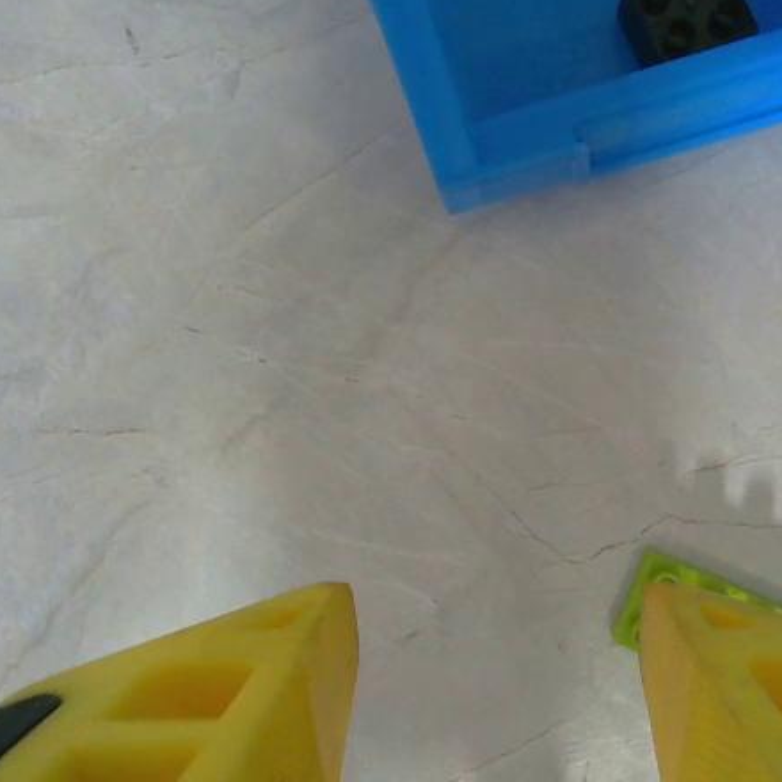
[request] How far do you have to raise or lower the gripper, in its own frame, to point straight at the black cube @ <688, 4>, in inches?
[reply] The gripper should go 3.0 in up.
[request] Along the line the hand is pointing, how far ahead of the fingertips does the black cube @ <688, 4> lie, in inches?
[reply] Something like 6.8 in.
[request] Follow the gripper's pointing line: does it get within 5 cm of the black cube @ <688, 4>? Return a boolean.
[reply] false
